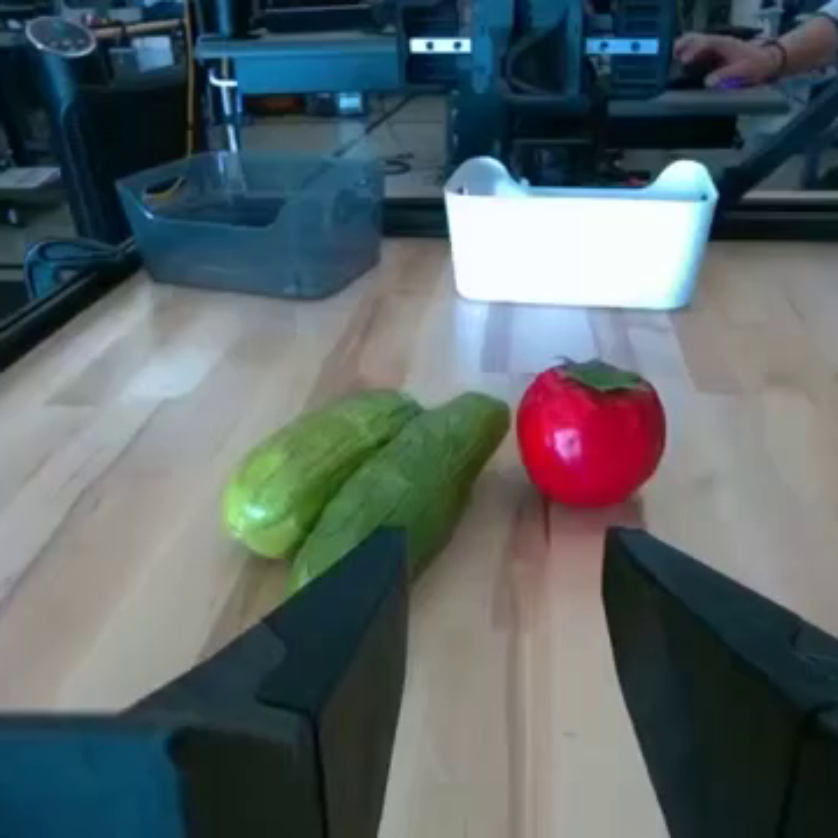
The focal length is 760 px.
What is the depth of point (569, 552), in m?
0.331
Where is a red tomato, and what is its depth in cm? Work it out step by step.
Position in the image: (590, 417)
Edges: (517, 434), (664, 434)
Apparent size = 664 - 517 = 147 px
Physical size ≈ 6.4 cm
Distance from the camera = focal length · physical size / apparent size = 760 · 6.4 / 147 = 33.1 cm
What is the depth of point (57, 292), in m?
0.585
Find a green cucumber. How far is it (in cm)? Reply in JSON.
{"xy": [289, 476], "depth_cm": 31.5}
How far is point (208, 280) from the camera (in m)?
0.614
